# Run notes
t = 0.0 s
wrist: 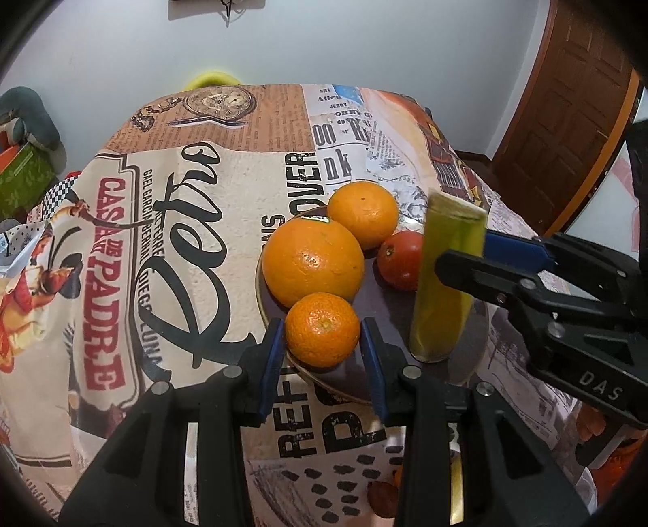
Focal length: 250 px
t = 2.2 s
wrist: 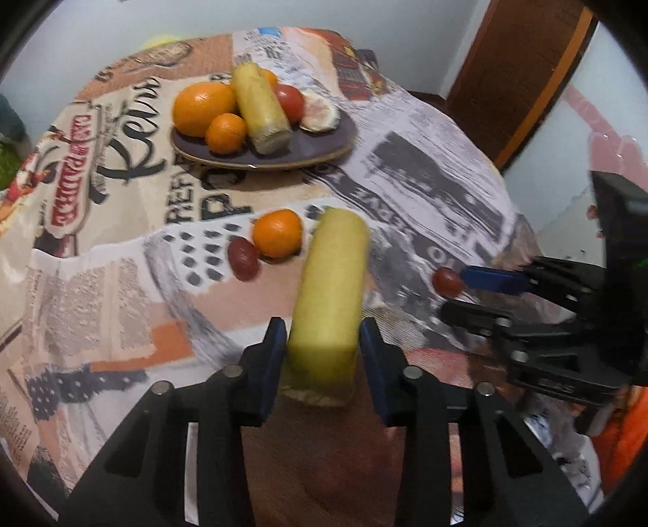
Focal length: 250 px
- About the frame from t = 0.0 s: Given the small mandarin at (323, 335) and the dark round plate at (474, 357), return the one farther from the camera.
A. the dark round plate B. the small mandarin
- A. the dark round plate
